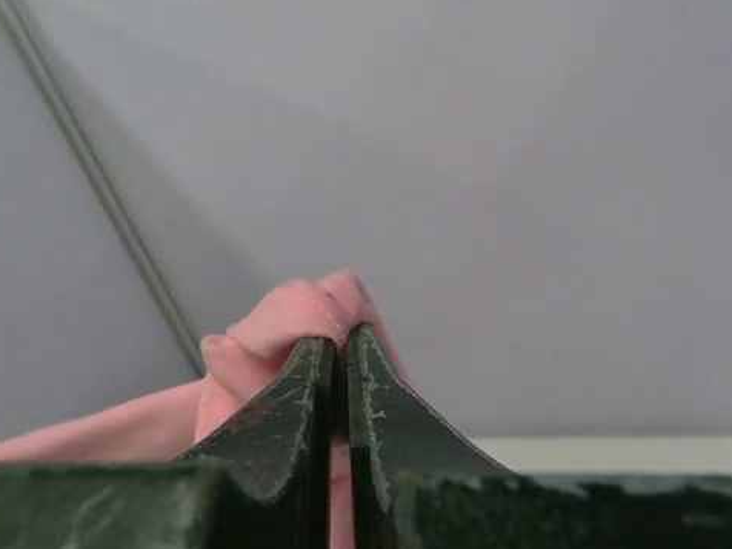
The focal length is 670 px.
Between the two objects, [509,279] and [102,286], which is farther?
[102,286]

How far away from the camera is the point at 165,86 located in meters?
0.974

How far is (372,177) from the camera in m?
0.902

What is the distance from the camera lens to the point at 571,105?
0.746m

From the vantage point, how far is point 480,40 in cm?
75.1

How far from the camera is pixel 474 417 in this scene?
1037 mm

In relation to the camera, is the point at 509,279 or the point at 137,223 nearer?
the point at 509,279

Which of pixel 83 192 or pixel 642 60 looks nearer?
pixel 642 60

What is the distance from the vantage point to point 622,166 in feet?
2.482

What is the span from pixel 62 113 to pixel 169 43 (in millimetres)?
260

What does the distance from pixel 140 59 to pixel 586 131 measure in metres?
0.644

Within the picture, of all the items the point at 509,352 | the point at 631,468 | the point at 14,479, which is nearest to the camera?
the point at 14,479

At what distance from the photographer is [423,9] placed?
0.760 m

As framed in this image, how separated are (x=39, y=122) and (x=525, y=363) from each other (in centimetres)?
83.2

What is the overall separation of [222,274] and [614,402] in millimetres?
640

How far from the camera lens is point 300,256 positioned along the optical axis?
102.7 cm

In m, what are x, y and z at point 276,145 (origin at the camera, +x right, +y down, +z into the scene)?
(-0.129, -0.185, 0.942)

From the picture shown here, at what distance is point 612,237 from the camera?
80.3 cm

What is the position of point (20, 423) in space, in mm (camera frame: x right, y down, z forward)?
(-496, 214, 956)

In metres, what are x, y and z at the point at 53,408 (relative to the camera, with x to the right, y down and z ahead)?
(-0.470, 0.200, 1.001)

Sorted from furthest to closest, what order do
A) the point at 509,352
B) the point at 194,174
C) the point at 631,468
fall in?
the point at 194,174
the point at 509,352
the point at 631,468

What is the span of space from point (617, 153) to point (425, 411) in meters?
0.730

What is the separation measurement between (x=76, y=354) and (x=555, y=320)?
2.389ft
